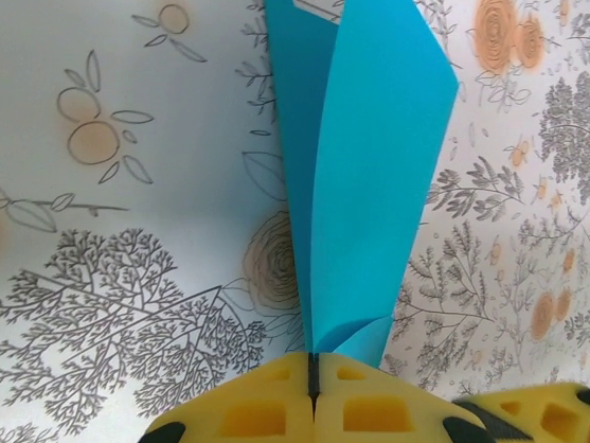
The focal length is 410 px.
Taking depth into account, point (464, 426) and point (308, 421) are 0.023 m apart.
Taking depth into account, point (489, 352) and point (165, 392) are 0.223 m apart.
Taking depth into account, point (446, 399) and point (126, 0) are 0.253 m apart.
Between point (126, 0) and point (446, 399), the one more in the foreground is point (126, 0).
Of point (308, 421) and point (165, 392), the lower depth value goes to point (308, 421).
